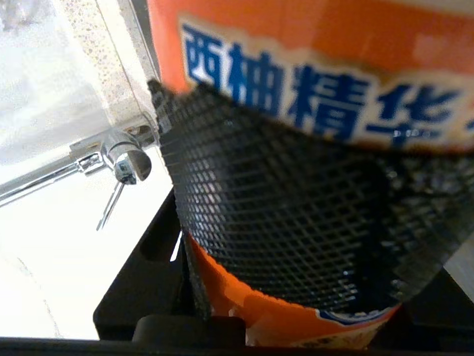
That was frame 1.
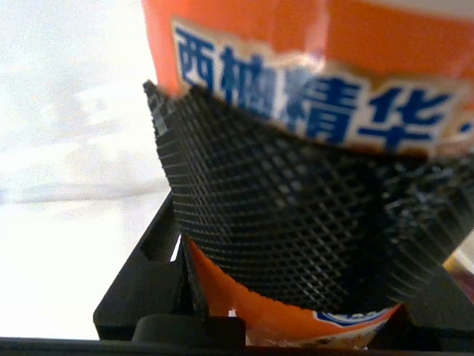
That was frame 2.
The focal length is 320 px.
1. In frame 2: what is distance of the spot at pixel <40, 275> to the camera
44 cm
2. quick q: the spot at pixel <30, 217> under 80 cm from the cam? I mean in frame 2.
yes
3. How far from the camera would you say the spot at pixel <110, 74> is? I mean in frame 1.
44 cm
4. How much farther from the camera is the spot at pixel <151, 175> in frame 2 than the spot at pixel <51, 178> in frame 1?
6 cm
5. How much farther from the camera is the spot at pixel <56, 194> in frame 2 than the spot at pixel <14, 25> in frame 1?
6 cm
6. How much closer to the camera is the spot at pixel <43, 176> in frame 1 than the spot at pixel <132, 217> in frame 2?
8 cm
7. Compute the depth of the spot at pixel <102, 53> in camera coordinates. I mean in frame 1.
42 cm
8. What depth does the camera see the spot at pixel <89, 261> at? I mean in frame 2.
46 cm
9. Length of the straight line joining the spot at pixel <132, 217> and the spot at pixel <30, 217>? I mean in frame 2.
13 cm
